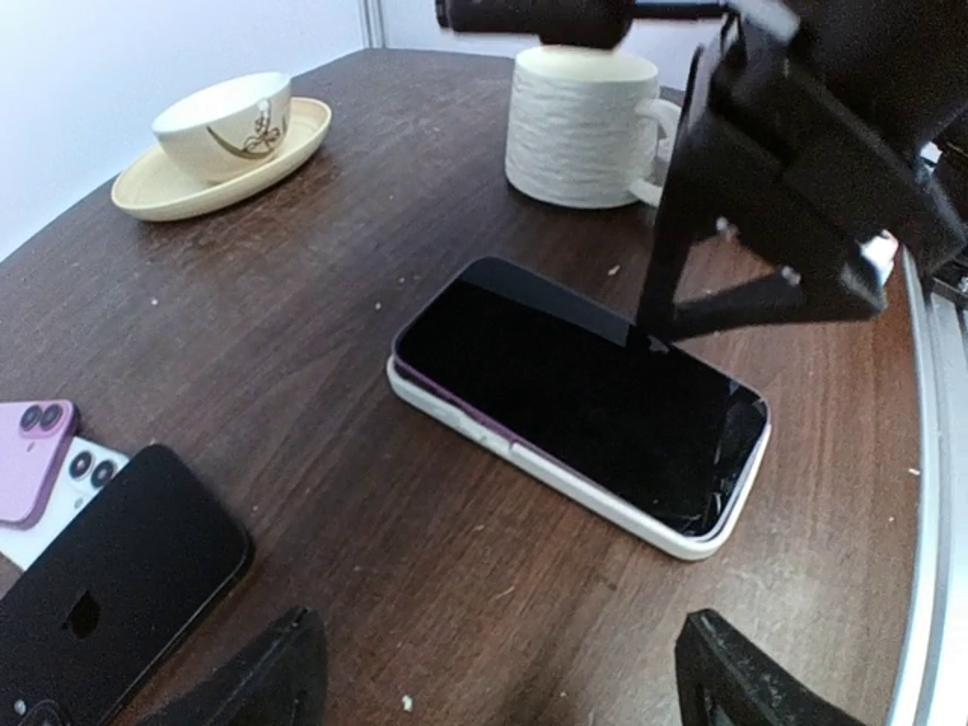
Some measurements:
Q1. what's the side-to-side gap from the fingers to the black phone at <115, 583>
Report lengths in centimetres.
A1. Roughly 14.3 centimetres left for the black phone at <115, 583>.

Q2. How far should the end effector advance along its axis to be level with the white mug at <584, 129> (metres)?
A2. 0.232 metres more.

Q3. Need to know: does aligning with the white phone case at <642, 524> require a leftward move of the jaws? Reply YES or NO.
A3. NO.

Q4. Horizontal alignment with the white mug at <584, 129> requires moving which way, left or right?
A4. Looks like right.

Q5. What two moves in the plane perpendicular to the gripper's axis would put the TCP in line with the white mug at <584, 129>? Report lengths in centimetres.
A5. To line the gripper up with the white mug at <584, 129> in its own frame, it should move 4.5 centimetres right and 10.7 centimetres up.

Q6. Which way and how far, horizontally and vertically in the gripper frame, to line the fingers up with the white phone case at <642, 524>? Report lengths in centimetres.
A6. To line the gripper up with the white phone case at <642, 524> in its own frame, it should move 4.7 centimetres right and 2.4 centimetres down.

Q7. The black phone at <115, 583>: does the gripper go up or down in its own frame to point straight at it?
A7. In the tool frame, pointing straight at the black phone at <115, 583> requires the gripper to move down.

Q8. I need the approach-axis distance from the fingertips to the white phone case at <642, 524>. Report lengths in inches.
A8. Looks like 2.6 inches.

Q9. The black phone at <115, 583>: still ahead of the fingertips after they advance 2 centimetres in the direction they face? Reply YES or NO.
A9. YES.

